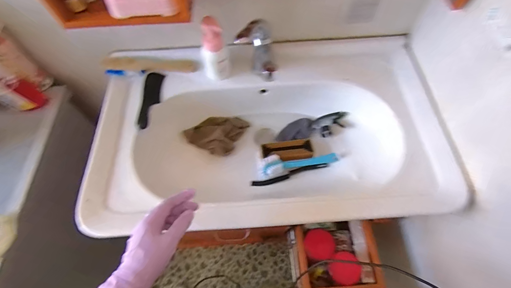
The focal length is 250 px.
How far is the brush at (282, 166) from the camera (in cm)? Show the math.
Edge pixels: (259, 175), (339, 156)
True size parallel to the image plane ≈ 21.5 cm
Apparent size = √((339 - 259)² + (175 - 156)²) = 82 px
Depth = focal length × true size / apparent size = 250 × 21.5 / 82 = 65.5 cm
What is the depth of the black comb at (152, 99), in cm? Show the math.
Edge pixels: (155, 72), (144, 129)
True size parallel to the image plane ≈ 14.9 cm
Apparent size = √((155 - 144)² + (129 - 72)²) = 58 px
Depth = focal length × true size / apparent size = 250 × 14.9 / 58 = 64.2 cm
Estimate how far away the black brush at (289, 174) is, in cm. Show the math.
Edge pixels: (251, 185), (327, 164)
True size parallel to the image plane ≈ 20.6 cm
Apparent size = √((327 - 251)² + (185 - 164)²) = 79 px
Depth = focal length × true size / apparent size = 250 × 20.6 / 79 = 65.2 cm
